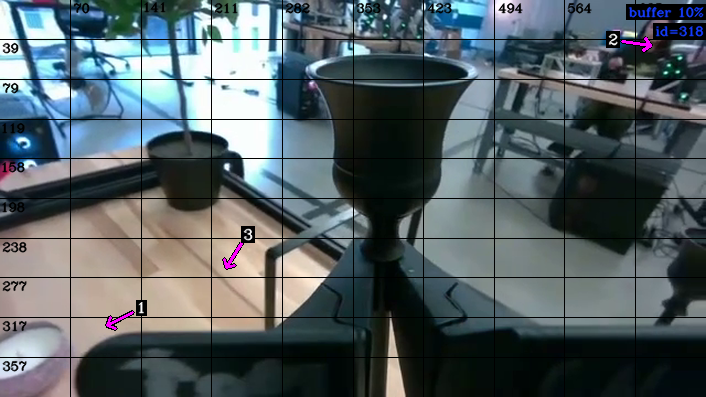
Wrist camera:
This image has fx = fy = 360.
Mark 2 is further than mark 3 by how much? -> Approx. 1.79m
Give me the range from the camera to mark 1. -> Approx. 0.37m
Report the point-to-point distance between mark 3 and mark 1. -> Approx. 0.14m
